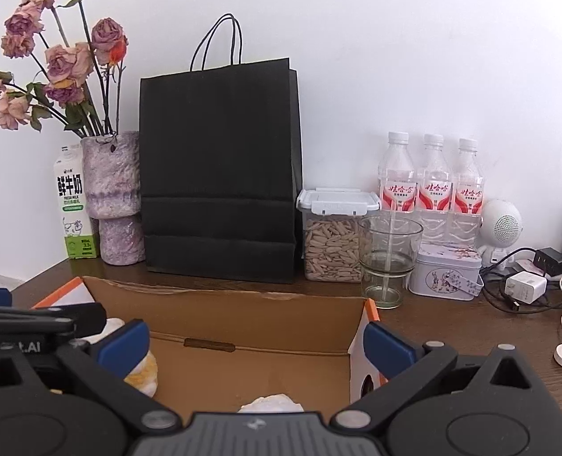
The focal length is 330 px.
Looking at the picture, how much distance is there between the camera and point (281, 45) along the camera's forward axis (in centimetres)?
51.2

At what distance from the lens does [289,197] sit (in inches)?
18.30

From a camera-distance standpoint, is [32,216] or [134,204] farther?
[32,216]

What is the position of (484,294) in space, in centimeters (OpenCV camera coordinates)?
(31.2, 9.6, 42.7)

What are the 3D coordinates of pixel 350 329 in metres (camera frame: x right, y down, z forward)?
(0.071, 0.100, 0.315)

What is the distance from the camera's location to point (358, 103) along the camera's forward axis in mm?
519

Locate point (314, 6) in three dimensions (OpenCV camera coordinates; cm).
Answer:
(6.4, -38.6, 48.1)

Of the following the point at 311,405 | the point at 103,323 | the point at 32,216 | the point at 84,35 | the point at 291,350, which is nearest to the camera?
the point at 103,323

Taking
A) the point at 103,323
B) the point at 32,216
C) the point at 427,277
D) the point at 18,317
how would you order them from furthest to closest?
the point at 32,216 > the point at 427,277 > the point at 103,323 > the point at 18,317

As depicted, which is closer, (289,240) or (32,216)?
(289,240)

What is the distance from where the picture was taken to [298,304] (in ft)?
1.029

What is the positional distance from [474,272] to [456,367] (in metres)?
0.409

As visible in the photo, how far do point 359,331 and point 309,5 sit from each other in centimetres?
51.9

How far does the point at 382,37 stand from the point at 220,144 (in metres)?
0.333

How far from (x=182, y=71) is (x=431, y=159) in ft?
1.522

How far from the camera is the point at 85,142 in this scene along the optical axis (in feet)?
1.615

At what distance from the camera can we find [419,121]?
50.7 centimetres

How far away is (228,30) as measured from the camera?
0.510m

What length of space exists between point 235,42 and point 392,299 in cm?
48.8

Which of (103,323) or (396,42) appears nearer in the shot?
(103,323)

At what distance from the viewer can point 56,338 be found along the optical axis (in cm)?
10.4

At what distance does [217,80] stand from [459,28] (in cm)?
43.2

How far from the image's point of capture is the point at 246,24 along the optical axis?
509mm
